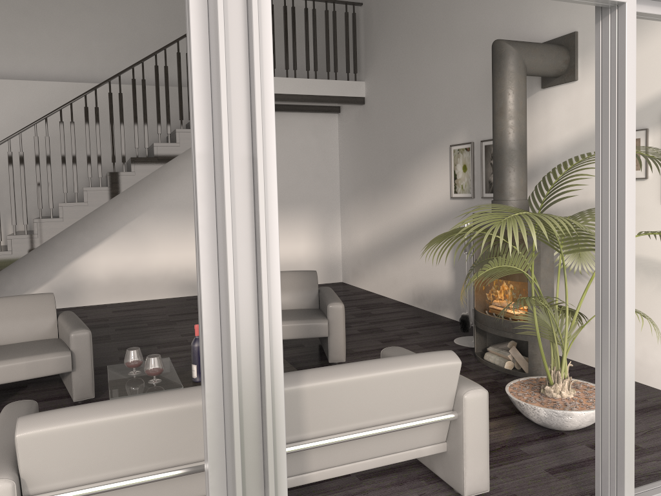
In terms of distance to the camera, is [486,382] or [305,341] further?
[305,341]

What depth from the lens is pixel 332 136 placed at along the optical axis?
904 cm

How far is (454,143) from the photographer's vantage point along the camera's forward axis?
619 centimetres

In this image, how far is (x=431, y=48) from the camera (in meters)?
6.50

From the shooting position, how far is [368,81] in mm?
7991

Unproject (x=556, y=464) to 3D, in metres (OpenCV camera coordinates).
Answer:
(1.18, 1.25, 2.99)

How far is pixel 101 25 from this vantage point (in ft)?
28.3

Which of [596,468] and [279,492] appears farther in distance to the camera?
[596,468]

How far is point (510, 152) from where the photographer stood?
446cm

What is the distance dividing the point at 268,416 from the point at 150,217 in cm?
681

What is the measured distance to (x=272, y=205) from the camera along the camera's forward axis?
5.66ft

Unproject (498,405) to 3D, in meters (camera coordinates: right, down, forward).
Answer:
(1.12, 1.20, 3.82)

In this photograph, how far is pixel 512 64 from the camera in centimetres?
442

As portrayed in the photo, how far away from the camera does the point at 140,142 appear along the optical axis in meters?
7.95

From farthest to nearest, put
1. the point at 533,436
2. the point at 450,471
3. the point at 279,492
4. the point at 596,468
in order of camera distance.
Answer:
the point at 533,436
the point at 450,471
the point at 596,468
the point at 279,492

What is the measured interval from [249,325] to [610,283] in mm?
1549

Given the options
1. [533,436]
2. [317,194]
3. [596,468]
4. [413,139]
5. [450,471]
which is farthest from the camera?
[317,194]

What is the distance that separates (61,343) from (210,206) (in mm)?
3075

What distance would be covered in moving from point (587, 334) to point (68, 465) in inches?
156

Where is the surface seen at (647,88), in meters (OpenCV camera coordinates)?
(2.22, -0.96, 4.01)

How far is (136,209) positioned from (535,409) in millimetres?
6208

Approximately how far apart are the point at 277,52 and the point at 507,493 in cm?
830

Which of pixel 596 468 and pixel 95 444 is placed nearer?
pixel 95 444
